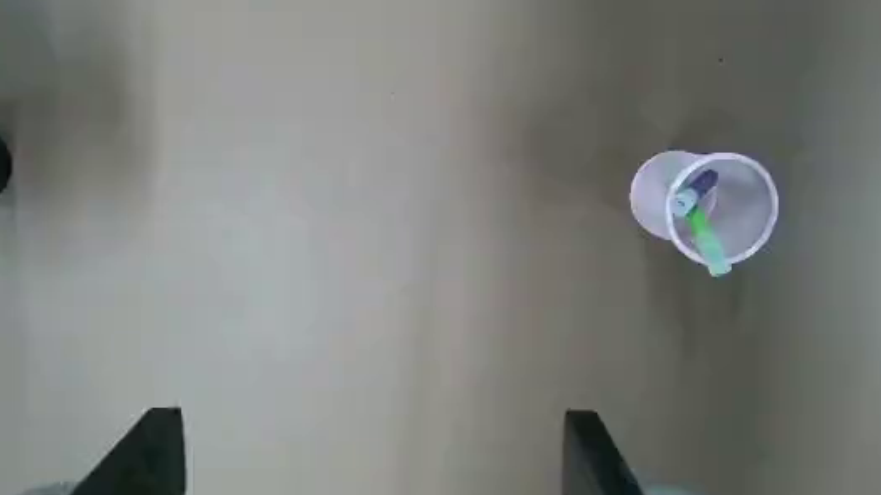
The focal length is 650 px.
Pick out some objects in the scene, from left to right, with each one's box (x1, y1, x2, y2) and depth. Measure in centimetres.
- white plastic cup: [629, 151, 779, 265], 54.5 cm
- blue marker: [671, 169, 718, 218], 53.9 cm
- green marker: [686, 206, 732, 277], 53.5 cm

